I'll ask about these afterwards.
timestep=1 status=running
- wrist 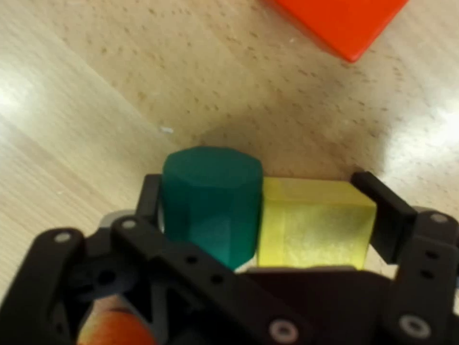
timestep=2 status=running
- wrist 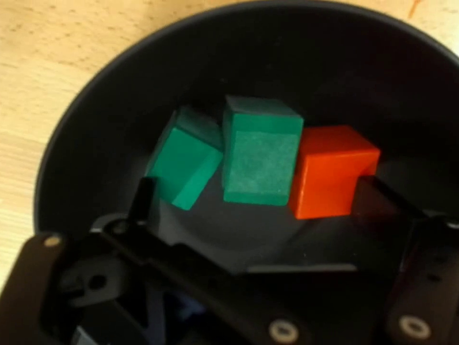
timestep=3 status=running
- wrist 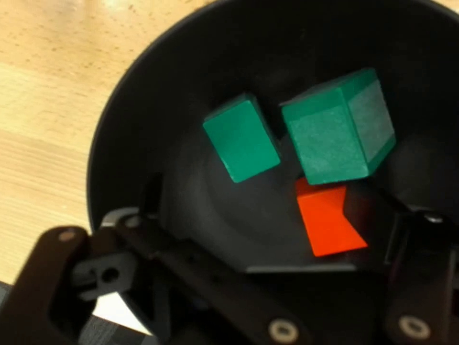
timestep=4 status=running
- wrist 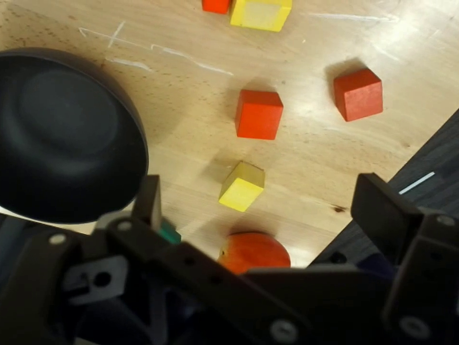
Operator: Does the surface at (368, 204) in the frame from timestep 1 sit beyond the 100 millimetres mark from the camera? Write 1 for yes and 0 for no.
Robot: 1
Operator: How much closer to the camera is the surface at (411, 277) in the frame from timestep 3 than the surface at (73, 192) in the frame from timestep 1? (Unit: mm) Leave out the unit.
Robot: 90
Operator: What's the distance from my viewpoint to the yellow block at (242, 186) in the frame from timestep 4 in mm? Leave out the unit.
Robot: 370
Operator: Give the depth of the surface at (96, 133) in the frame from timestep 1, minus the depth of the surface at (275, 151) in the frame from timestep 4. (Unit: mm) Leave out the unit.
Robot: -216
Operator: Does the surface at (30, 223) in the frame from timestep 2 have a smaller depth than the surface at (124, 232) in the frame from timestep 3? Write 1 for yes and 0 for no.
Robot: 0
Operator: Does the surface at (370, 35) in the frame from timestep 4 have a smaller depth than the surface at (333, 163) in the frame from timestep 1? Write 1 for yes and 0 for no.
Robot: 0
